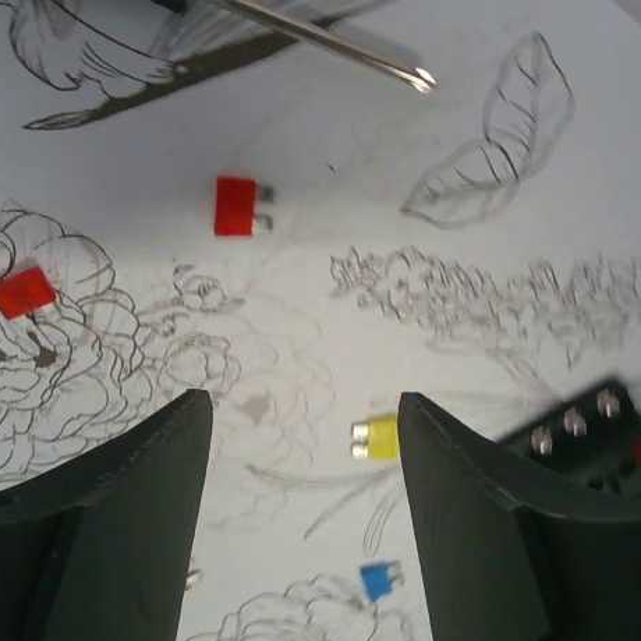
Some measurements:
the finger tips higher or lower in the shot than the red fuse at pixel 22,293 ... lower
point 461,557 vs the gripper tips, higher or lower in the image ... lower
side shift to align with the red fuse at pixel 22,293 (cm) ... left: 8.6
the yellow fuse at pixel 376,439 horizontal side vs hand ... right
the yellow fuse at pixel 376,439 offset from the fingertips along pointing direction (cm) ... 2.8
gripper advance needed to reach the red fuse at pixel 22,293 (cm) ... 4.2
